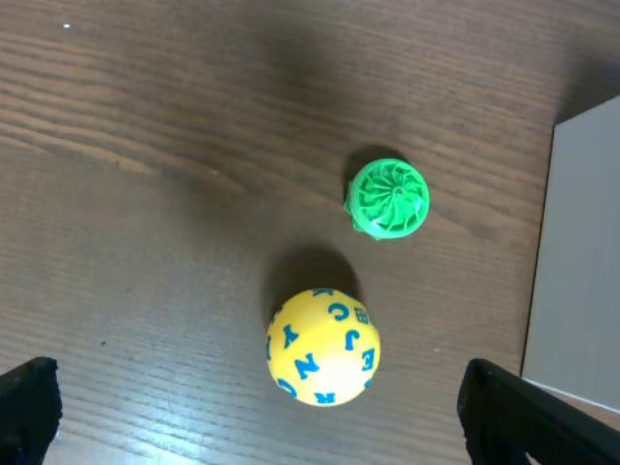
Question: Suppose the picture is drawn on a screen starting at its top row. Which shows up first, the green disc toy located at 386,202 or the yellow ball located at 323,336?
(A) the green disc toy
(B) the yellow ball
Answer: A

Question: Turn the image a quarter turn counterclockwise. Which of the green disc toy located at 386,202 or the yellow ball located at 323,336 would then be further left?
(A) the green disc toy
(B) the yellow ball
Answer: A

